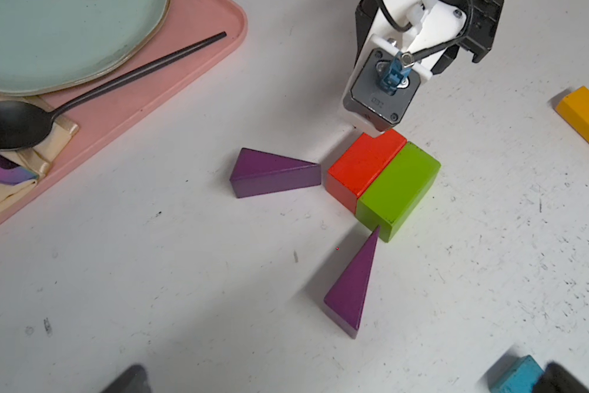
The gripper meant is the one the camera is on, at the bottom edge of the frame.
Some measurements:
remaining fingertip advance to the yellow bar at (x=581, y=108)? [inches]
10.0
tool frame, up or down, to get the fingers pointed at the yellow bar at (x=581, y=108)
down
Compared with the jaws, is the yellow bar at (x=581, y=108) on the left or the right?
right
